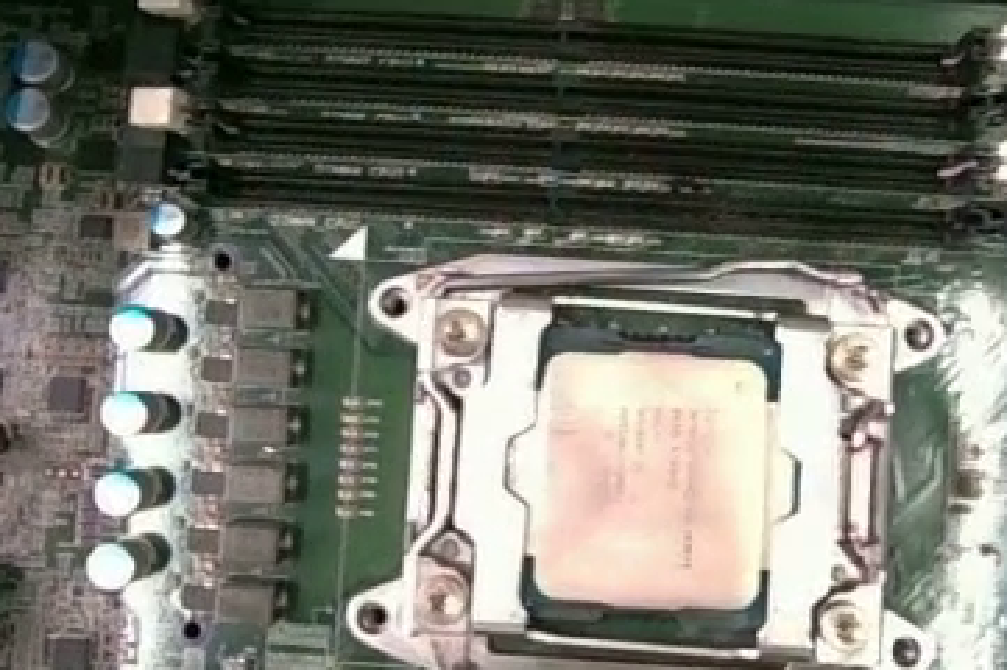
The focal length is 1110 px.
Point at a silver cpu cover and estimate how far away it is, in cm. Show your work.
Position in the image: (659, 481)
Edges: (410, 468), (884, 485)
Size in the image = √((884 − 410)² + (485 − 468)²) = 474 px
Physical size ≈ 8.3 cm
Depth = focal length × physical size ÷ size in the image = 1110 × 8.3 ÷ 474 = 19.4 cm
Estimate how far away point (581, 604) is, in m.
0.19
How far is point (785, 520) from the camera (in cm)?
19.0
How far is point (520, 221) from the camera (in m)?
0.20
